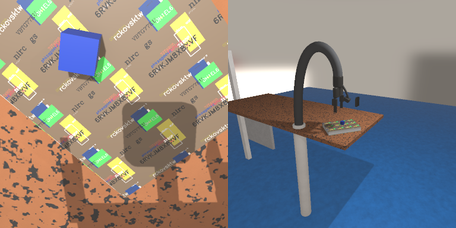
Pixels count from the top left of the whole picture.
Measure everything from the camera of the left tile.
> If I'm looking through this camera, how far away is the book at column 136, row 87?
18.5 cm
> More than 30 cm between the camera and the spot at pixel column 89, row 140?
No
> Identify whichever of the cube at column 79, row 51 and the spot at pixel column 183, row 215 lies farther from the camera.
The spot at pixel column 183, row 215
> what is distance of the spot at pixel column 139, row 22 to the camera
16.5 cm
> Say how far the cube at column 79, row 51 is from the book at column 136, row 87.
5.4 cm
